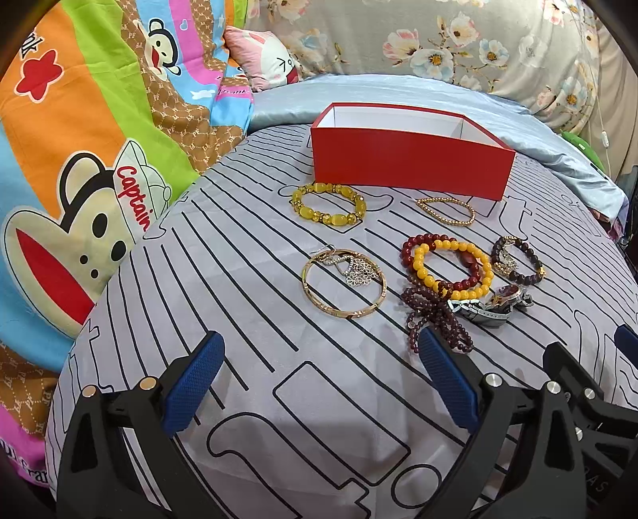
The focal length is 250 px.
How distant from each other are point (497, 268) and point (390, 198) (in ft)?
0.412

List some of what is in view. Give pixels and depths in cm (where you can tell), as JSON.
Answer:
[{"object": "pale blue quilt", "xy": [518, 131]}, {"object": "silver watch", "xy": [493, 302], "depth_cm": 13.8}, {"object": "open red box", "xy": [406, 167], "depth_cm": 23.1}, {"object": "dark bead bracelet", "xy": [516, 262]}, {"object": "yellow bead bracelet", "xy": [328, 203]}, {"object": "thin gold bead bracelet", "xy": [446, 209]}]

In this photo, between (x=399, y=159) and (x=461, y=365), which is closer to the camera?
(x=461, y=365)

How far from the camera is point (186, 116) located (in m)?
0.359

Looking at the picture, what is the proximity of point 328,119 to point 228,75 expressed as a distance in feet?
2.015

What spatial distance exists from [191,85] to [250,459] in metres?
0.678

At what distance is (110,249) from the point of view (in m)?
0.188

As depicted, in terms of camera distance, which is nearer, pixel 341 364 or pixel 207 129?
pixel 341 364

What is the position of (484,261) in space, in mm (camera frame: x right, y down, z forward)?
(129, 2, 161)

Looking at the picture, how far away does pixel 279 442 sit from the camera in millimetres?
97

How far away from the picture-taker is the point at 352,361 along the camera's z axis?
0.128 meters

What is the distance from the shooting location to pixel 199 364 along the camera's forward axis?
8.7cm

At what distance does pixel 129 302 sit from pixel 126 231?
10.3 centimetres

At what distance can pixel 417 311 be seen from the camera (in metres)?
0.145

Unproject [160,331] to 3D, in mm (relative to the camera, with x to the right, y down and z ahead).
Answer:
(-114, 52, 143)

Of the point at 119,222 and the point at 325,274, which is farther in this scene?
the point at 119,222

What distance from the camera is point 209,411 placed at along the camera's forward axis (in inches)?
4.23

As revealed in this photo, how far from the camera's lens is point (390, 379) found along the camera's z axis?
11.8cm
